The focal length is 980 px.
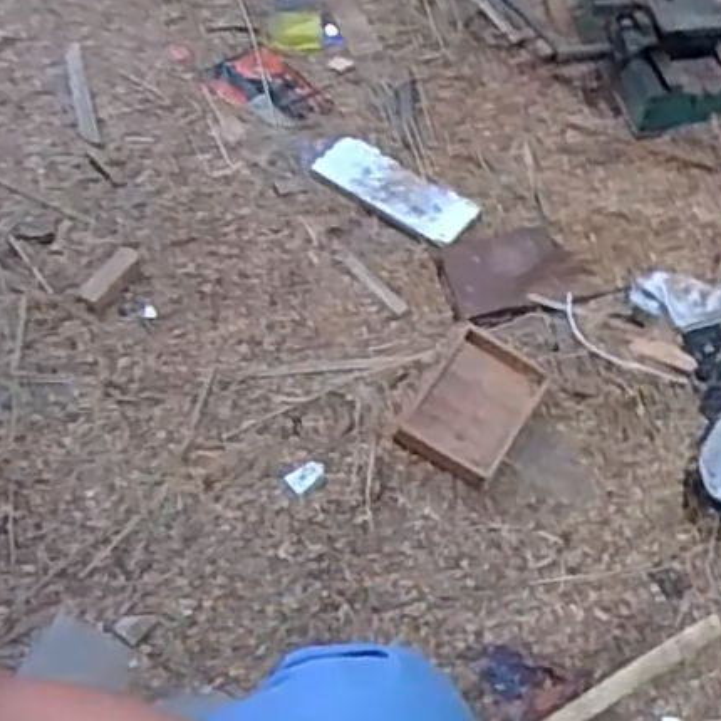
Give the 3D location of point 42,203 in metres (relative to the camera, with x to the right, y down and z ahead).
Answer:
(-0.393, -0.195, 1.238)

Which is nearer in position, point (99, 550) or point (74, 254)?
point (99, 550)

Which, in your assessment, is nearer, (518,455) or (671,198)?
(518,455)

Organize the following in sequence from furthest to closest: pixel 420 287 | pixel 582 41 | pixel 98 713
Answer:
pixel 582 41, pixel 420 287, pixel 98 713

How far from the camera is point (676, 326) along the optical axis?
1.09 m

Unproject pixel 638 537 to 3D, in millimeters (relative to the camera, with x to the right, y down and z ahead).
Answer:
(293, 186, 1025)

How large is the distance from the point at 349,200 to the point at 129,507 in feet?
1.56

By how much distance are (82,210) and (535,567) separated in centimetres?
70.2

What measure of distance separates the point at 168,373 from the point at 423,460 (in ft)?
1.00

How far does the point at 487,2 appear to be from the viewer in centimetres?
144.6

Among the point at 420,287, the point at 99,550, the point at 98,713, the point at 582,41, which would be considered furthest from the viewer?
the point at 582,41

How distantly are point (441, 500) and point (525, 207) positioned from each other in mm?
409

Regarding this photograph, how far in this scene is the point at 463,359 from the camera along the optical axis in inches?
43.62

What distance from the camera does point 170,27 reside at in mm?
1432

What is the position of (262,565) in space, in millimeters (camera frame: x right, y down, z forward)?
(-98, 206, 1004)

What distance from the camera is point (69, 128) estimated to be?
1319mm

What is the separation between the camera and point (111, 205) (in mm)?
1252

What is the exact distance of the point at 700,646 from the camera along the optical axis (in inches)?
38.01

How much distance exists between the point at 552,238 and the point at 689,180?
0.21 meters

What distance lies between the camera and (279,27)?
1454 mm

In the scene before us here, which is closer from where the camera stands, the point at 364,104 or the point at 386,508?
the point at 386,508

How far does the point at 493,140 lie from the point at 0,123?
65.7cm

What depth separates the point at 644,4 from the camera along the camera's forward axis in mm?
1229
